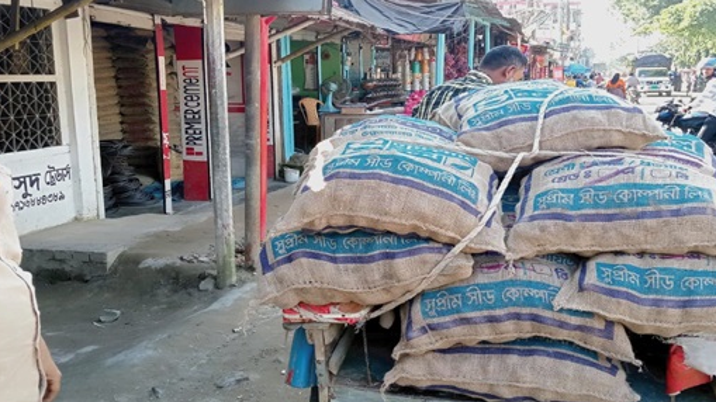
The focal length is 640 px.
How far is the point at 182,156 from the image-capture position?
329 inches

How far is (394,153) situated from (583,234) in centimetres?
65

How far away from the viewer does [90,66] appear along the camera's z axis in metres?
6.22

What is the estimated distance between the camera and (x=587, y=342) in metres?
1.91

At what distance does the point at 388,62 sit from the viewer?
14.1 m

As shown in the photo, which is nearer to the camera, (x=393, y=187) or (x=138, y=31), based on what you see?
(x=393, y=187)

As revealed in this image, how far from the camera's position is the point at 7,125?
5.46 metres

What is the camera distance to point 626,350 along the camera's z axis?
188 centimetres

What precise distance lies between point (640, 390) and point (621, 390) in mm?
277

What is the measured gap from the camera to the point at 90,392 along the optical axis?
3445mm

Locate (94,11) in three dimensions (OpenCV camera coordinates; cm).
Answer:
(-254, -183, 619)

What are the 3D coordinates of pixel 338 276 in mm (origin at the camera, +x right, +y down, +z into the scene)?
(-61, 235, 2025)

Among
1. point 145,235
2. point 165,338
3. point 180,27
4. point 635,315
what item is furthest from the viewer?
point 180,27

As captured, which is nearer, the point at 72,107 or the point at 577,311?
the point at 577,311

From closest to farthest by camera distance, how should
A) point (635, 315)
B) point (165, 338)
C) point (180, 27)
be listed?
1. point (635, 315)
2. point (165, 338)
3. point (180, 27)

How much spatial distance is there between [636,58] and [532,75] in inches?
743

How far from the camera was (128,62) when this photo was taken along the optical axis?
26.2 ft

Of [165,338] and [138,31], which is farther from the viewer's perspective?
[138,31]

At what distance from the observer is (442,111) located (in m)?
3.12

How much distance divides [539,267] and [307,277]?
74cm

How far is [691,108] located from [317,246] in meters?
9.17

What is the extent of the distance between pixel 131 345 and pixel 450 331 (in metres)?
2.75

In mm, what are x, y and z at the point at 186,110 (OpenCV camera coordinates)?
(-2070, -1100, 7748)
